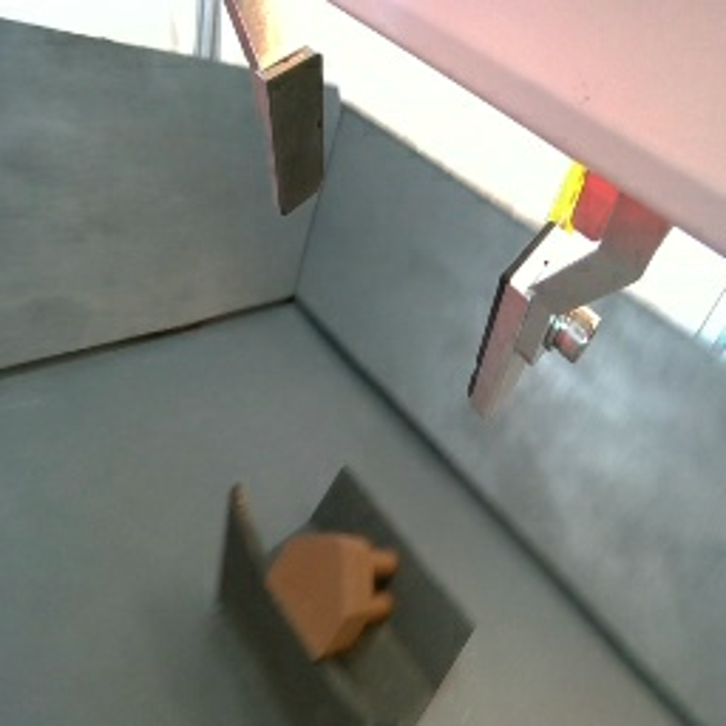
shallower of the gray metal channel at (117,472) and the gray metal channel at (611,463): the gray metal channel at (117,472)
